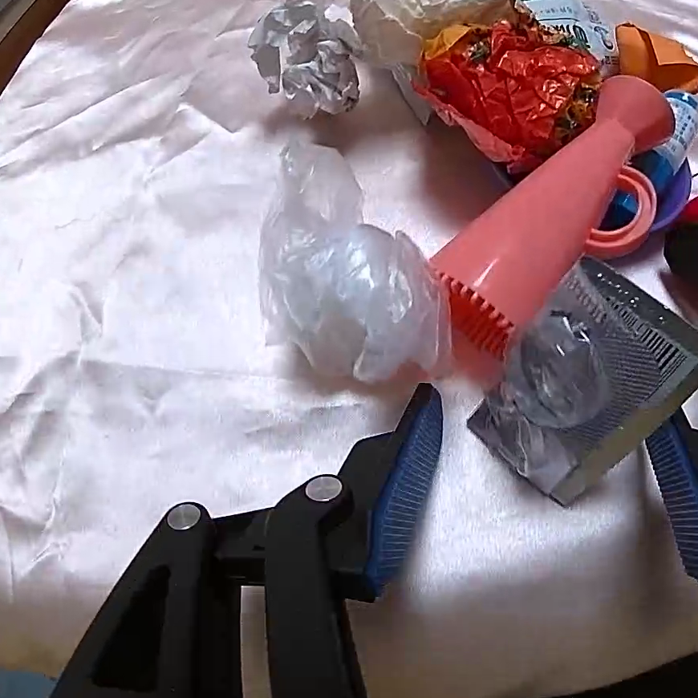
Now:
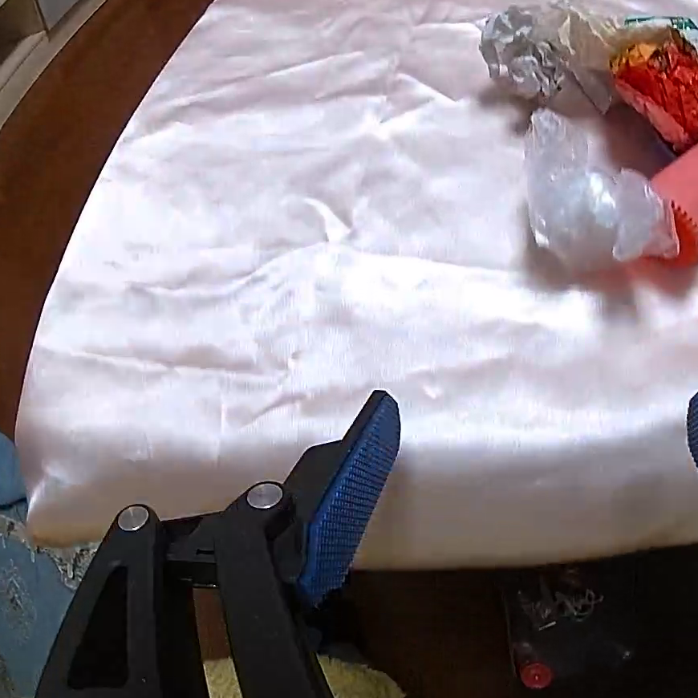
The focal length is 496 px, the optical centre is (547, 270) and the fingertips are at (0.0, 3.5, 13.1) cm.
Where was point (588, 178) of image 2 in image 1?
[345, 243]
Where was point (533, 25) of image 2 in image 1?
[317, 18]
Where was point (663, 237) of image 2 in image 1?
[427, 342]
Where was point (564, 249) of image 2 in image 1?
[310, 352]
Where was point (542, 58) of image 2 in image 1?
[323, 61]
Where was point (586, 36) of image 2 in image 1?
[377, 22]
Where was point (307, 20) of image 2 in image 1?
[113, 47]
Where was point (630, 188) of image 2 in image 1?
[378, 270]
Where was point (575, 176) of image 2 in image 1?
[322, 243]
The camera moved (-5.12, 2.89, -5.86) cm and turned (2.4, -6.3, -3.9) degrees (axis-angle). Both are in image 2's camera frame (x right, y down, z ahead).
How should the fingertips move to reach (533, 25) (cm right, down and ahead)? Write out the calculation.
Same point in image 1: (317, 18)
Lens distortion: too large to triangulate
Estimated depth ~ 20.6 cm
Right of the camera ~ -0.6 cm
Down from the camera ~ -11.1 cm
Offset = (right, down, depth) - fingertips = (-0.6, -11.1, 20.6) - (0.0, 3.5, 13.1) = (-0.6, -14.6, 7.5) cm
Between the fingers? no
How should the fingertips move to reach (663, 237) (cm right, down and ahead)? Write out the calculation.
Same point in image 1: (427, 342)
Lens distortion: small
Corrected for the turn = (427, 342) rotated by (-2.4, 6.3, 3.9) degrees = (478, 355)
Shift in x = 478 - 663 = -185 px
Pixels from centre = 478 - 547 = -69 px
Depth = (focal length * move right - pixels from centre * move ahead) / shift = (496 * (-5.12) - (-69) * (-5.86)) / (-185) = (-2539.52 - 404.34) / (-185) = -2943.86 / (-185) = 15.9 cm
Right of the camera = (x - centre x) * depth / focal length = (663 - 547) * 15.9 / 496 = 3.7 cm
Down from the camera = (y - centre y) * depth / focal length = (237 - 270) * 15.9 / 496 = -1.1 cm
Offset = (right, down, depth) - fingertips = (3.7, -1.1, 15.9) - (0.0, 3.5, 13.1) = (3.7, -4.6, 2.8) cm
Between the fingers? no
